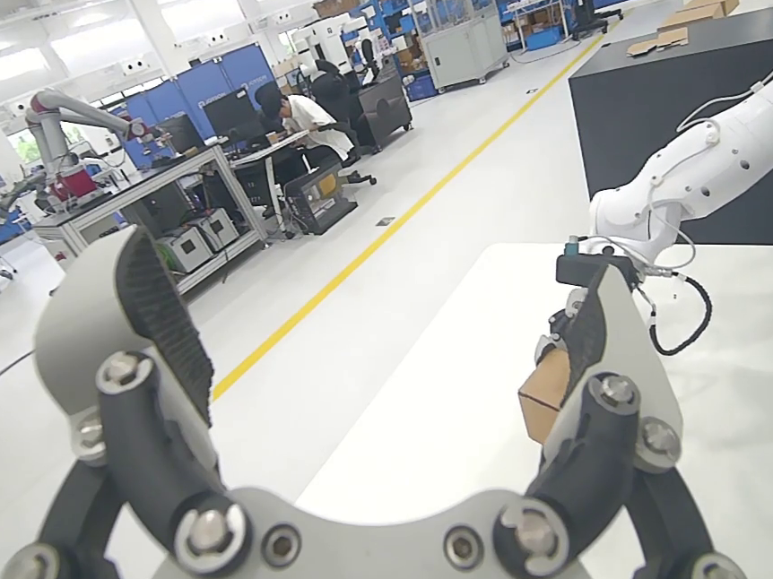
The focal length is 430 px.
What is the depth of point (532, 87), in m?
4.637
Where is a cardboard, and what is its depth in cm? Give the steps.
Position in the image: (544, 390)
Edges: (527, 429), (560, 348)
Apparent span = √((560 - 527)² + (429 - 348)²) = 87 px
Real span ≈ 10.4 cm
Distance = focal length · real span / apparent span = 430 · 10.4 / 87 = 51.4 cm
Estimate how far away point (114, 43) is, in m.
6.583
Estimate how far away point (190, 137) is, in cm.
338.1
